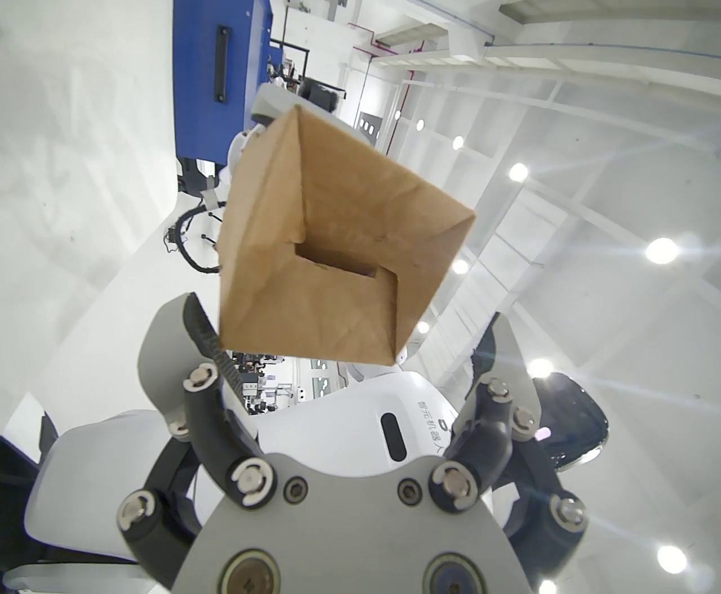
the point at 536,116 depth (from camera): 4759 millimeters
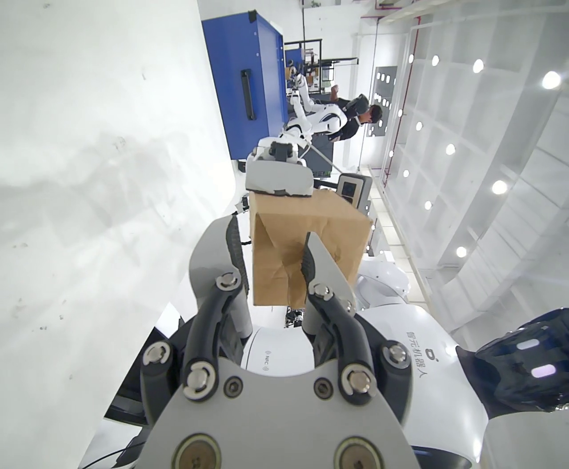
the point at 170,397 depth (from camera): 63 millimeters
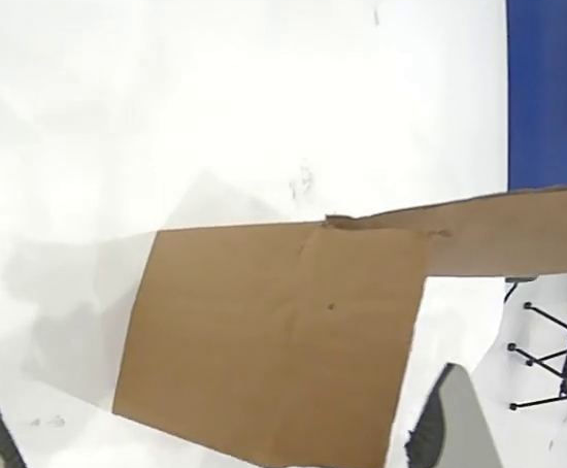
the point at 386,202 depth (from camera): 383 millimeters
